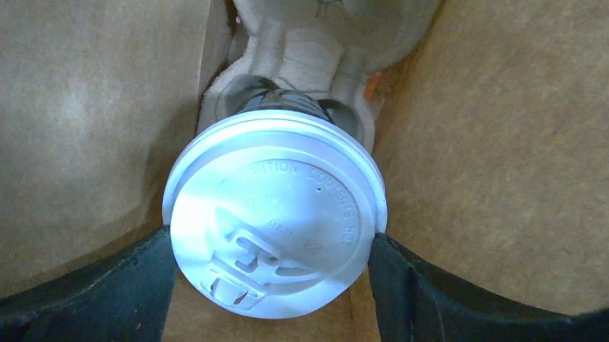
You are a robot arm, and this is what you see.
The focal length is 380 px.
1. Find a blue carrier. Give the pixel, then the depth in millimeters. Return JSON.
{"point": null, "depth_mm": null}
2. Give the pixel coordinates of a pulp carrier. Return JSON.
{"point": [314, 28]}
